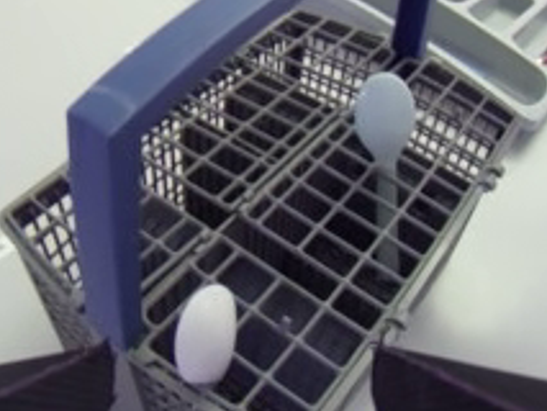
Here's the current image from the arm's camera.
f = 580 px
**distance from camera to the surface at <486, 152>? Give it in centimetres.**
27.3 centimetres

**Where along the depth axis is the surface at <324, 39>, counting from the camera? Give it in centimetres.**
31.0 centimetres

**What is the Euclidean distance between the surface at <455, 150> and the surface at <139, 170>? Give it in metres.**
0.175 metres

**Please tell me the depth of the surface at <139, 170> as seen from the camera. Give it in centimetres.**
13.6 centimetres

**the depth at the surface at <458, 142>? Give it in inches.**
10.7 inches

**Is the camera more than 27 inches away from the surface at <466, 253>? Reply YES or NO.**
NO

